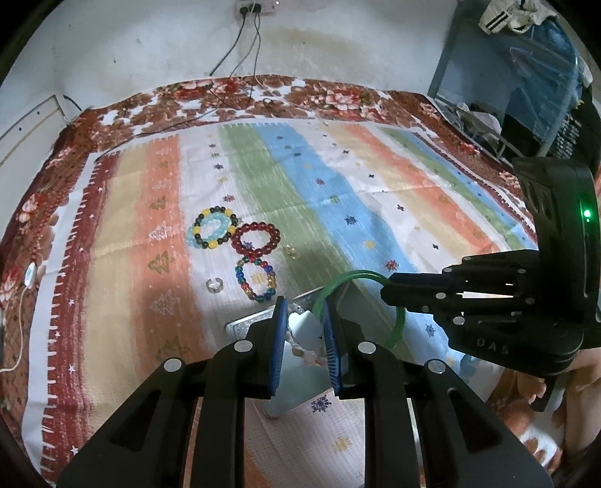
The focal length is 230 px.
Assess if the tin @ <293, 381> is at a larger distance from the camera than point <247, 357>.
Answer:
yes
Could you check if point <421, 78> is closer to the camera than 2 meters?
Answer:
yes
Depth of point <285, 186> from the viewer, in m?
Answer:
I'd estimate 0.447 meters.
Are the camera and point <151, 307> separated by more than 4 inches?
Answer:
yes
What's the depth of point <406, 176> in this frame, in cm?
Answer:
About 57.3 centimeters.
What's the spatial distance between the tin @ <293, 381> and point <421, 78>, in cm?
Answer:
About 168.9 centimeters.
